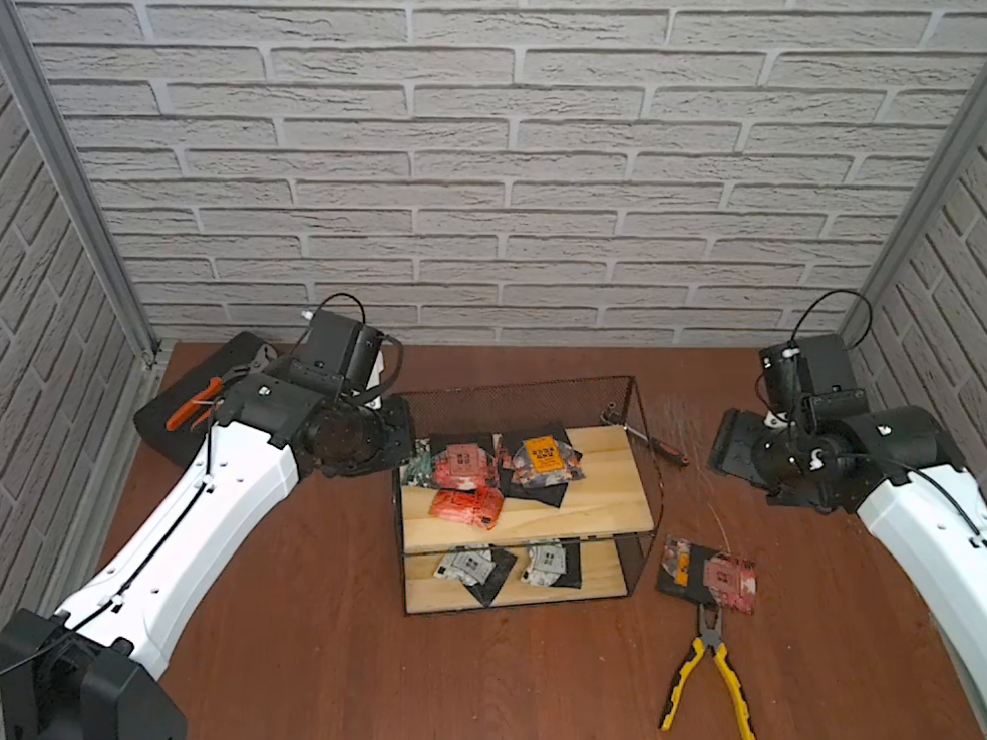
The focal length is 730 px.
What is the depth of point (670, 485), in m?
1.048
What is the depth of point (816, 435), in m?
0.554
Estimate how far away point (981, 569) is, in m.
0.464
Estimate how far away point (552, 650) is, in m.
0.903
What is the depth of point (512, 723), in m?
0.851
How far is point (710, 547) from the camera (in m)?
0.992
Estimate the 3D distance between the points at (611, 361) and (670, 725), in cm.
59.5
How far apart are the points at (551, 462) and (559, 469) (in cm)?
1.3
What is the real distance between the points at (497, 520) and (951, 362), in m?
0.681
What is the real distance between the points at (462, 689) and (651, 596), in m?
0.275
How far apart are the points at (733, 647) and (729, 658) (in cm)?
2.3
